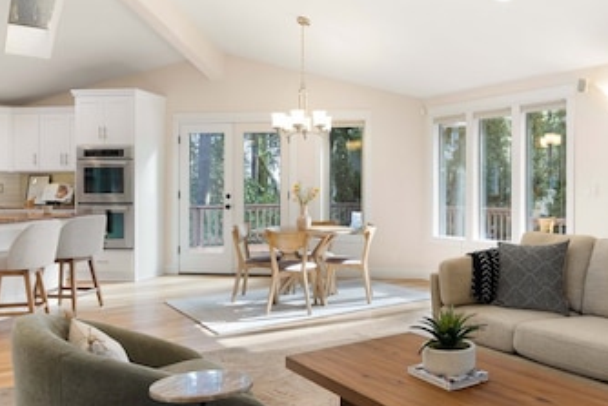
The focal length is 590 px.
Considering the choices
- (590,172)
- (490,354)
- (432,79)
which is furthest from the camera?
(432,79)

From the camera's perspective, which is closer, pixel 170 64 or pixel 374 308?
pixel 374 308

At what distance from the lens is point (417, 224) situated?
7.59 m

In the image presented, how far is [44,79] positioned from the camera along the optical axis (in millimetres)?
8536

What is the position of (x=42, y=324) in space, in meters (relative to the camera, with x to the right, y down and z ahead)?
(-0.92, 0.43, 2.34)

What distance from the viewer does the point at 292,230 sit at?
5998mm

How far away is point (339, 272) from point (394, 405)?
571 cm

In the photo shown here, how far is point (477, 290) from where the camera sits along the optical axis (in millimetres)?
3677

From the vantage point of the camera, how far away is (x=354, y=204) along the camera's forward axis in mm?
7982

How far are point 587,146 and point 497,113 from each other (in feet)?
4.47

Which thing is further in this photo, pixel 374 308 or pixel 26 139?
pixel 26 139

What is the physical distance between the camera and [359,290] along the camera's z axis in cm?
691

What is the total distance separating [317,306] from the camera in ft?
19.7

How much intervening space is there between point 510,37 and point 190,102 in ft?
15.9

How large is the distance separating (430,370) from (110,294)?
5458 millimetres

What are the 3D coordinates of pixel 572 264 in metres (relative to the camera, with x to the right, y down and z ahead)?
(1.69, 0.40, 3.53)

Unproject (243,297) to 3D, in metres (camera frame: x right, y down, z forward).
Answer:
(-0.61, 1.01, 6.60)

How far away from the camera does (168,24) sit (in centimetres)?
662

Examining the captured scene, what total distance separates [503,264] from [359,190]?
4368 mm

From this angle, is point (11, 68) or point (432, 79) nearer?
point (432, 79)

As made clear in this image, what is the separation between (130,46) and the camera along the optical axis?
773 cm

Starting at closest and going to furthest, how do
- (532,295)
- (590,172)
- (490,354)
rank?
(490,354)
(532,295)
(590,172)

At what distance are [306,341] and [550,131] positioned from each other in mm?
3351
